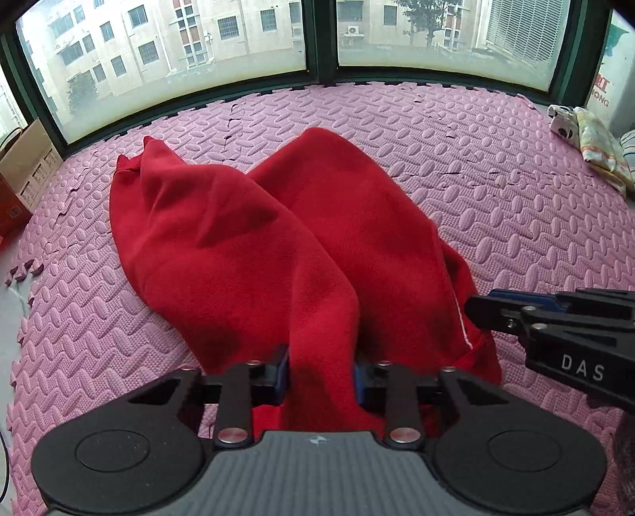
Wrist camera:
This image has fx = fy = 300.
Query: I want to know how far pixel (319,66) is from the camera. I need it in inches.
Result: ~16.5 in
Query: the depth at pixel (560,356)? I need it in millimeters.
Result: ~84 mm
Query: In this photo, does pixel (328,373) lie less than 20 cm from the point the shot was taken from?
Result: yes
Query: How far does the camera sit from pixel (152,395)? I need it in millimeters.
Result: ~77 mm
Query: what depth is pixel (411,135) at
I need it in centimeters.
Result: ~33.3 cm
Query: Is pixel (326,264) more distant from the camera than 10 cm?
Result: yes
